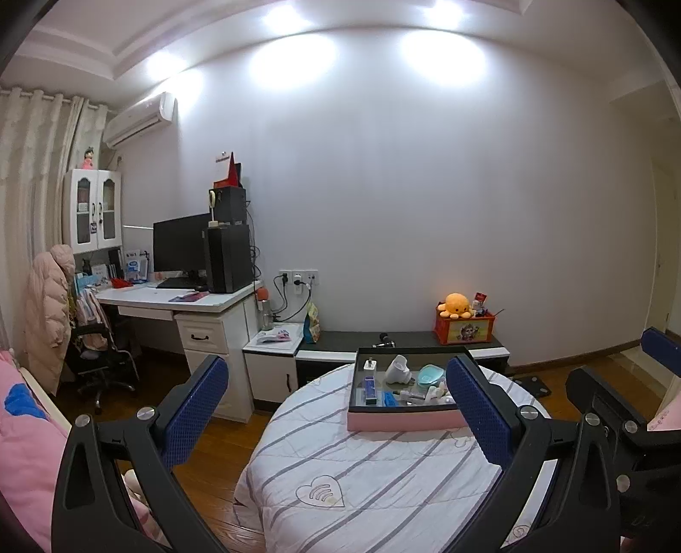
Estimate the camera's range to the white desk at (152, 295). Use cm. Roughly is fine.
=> 133 cm
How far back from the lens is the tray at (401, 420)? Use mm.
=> 404 mm
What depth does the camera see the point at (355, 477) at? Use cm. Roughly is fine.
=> 31 cm
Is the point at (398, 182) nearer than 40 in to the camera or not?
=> No
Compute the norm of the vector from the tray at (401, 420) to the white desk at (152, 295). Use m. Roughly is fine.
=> 1.57 m
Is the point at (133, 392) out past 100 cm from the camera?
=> Yes
